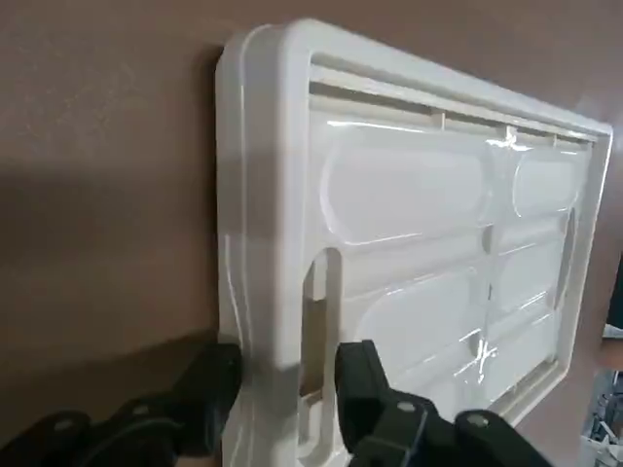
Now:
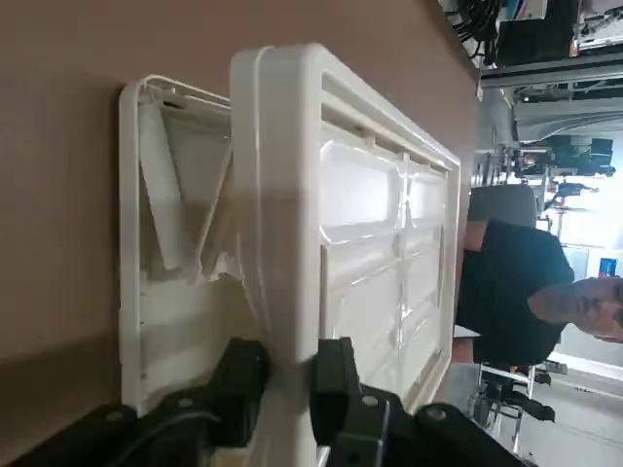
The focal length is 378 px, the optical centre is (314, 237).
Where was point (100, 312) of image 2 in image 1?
[197, 334]
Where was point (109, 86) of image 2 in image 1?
[203, 52]
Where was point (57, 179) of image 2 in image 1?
[144, 178]
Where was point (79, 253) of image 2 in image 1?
[171, 266]
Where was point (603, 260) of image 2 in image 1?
out of view
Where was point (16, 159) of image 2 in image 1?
[95, 156]
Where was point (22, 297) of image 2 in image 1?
[110, 321]
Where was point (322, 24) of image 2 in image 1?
out of view
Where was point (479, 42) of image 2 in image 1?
out of view
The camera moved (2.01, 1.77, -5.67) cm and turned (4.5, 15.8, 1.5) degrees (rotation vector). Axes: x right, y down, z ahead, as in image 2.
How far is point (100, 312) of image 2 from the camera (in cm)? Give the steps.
Same point in image 1: (197, 334)
Lens distortion: small
With the camera's turn undone = (197, 334) rotated by (-4.5, -15.8, -1.5) degrees = (67, 388)
Shift in y = 388 - 312 = 76 px
Pixels from centre = 388 - 237 = 151 px
Depth = (focal length · move down - pixels from centre · move ahead) / shift = (378 · 1.77 - 151 · (-5.67)) / 76 = (669.06 - (-856.17)) / 76 = 1525.23 / 76 = 20.1 cm
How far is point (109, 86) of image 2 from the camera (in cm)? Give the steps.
Same point in image 1: (203, 52)
Lens distortion: small
With the camera's turn undone = (203, 52) rotated by (-4.5, -15.8, -1.5) degrees = (78, 71)
Shift in x = 78 - 109 = -31 px
Pixels from centre = 78 - 314 = -236 px
Depth = (focal length · move right - pixels from centre · move ahead) / shift = (378 · 2.01 - (-236) · (-5.67)) / (-31) = (759.78 - 1338.12) / (-31) = -578.34 / (-31) = 18.7 cm
